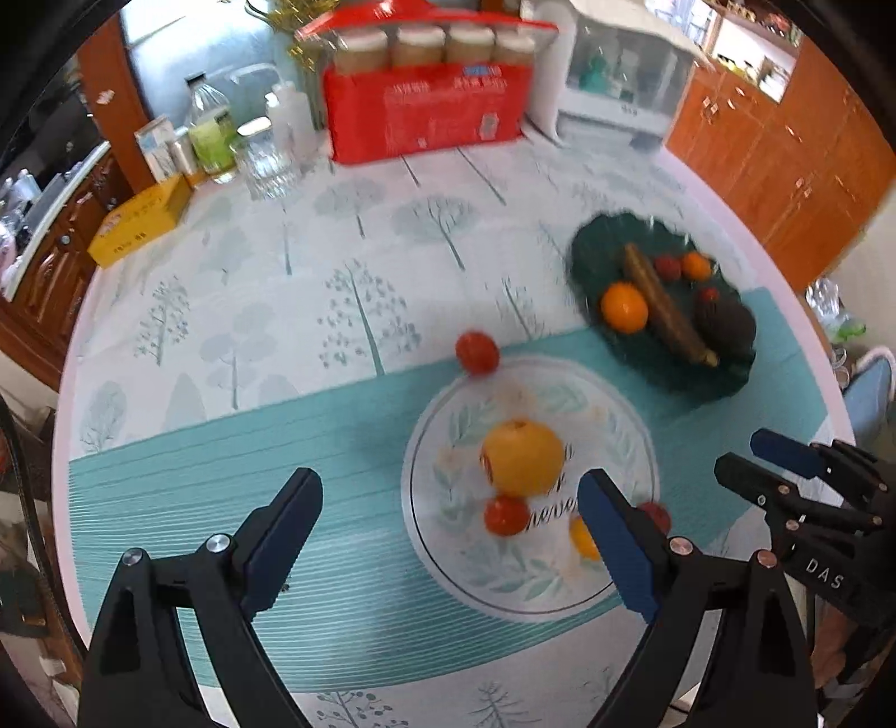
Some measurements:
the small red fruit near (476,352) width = 3.0 cm.
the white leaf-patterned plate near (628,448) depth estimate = 24.6 cm.
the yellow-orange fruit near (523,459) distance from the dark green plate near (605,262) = 23.5 cm.
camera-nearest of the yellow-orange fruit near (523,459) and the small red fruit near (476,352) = The yellow-orange fruit.
